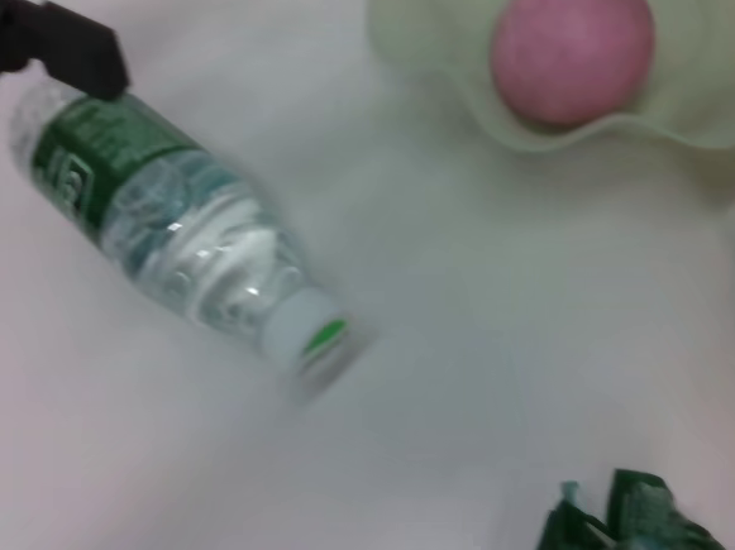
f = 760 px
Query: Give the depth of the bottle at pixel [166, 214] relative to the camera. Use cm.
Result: Approximately 29 centimetres.
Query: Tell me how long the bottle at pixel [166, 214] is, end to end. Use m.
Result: Maybe 0.18 metres.
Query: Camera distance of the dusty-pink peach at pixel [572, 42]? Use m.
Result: 0.29 metres.
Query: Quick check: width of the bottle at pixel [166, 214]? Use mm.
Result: Somewhere near 57 millimetres.
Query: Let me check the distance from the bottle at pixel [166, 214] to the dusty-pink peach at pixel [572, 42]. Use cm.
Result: About 16 centimetres, straight-line.
